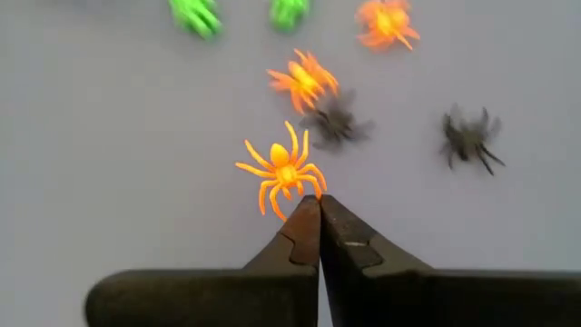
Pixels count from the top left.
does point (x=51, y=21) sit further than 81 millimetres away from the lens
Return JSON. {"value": true}
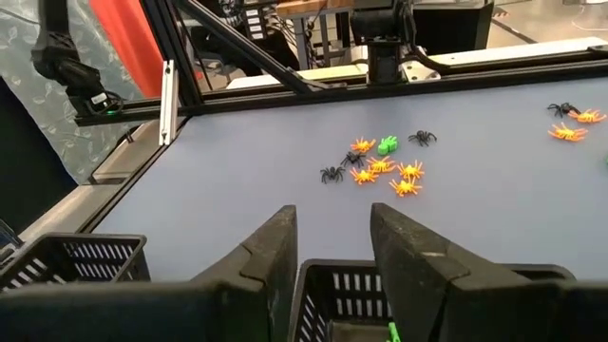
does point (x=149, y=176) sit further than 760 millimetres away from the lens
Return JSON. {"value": false}
